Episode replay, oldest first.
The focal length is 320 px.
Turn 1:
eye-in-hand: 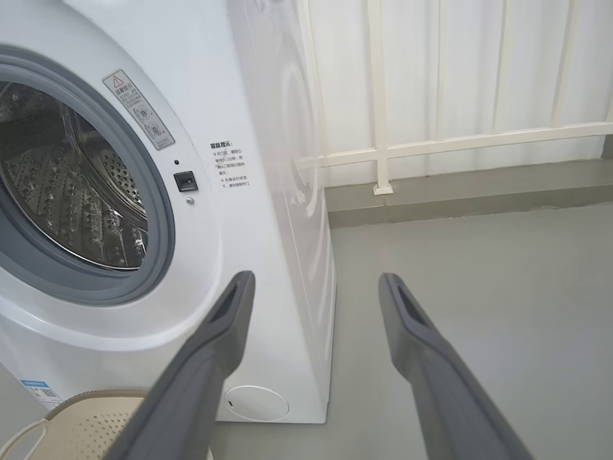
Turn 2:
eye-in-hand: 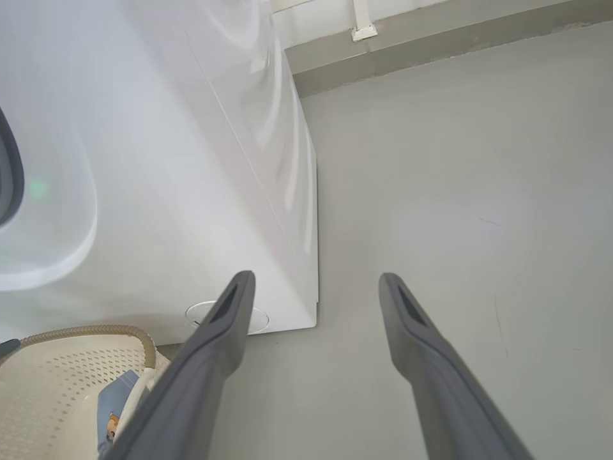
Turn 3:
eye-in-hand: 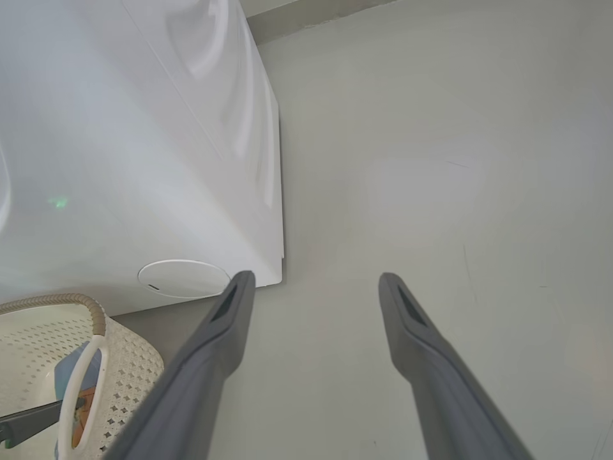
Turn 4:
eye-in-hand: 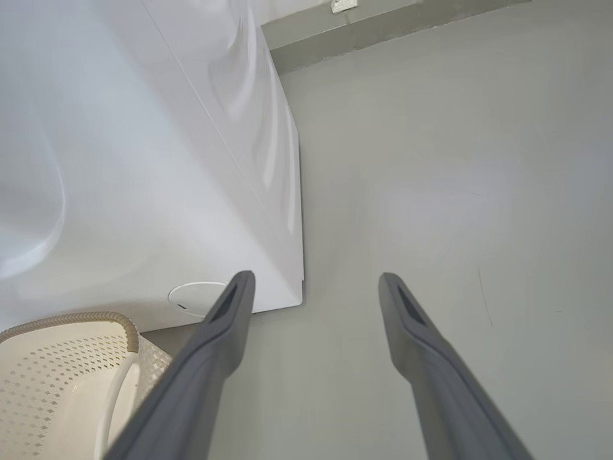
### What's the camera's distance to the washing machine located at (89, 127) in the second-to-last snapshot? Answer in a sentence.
The distance between the lens and the washing machine located at (89, 127) in the second-to-last snapshot is 200 mm.

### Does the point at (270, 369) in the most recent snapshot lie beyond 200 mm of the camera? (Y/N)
Y

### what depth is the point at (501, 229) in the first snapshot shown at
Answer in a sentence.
The camera is separated from the point at (501, 229) in the first snapshot shown by 944 mm.

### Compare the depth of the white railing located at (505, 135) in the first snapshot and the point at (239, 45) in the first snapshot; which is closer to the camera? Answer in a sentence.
Looking at the white railing located at (505, 135) in the first snapshot and the point at (239, 45) in the first snapshot, what sits nearer the lens is the point at (239, 45) in the first snapshot.

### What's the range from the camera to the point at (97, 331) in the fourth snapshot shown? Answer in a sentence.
The scene depth at the point at (97, 331) in the fourth snapshot shown is 393 mm.

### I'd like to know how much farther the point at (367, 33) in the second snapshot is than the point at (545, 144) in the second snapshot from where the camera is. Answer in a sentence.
Subtracting the depth of the point at (545, 144) in the second snapshot from that of the point at (367, 33) in the second snapshot gives 328 mm.

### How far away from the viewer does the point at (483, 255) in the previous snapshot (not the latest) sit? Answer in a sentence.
The scene depth at the point at (483, 255) in the previous snapshot (not the latest) is 370 mm.

